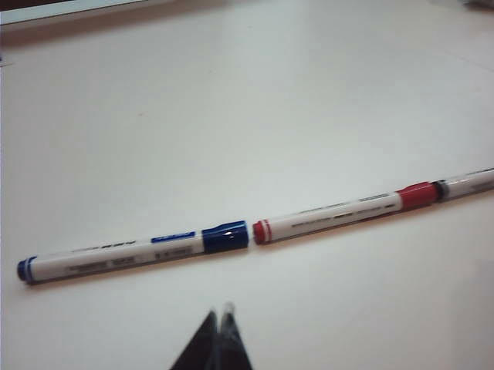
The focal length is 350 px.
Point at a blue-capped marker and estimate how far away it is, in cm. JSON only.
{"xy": [227, 237], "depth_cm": 23.4}
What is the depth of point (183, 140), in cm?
33.2
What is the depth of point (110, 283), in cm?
22.1
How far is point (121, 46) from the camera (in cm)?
48.7
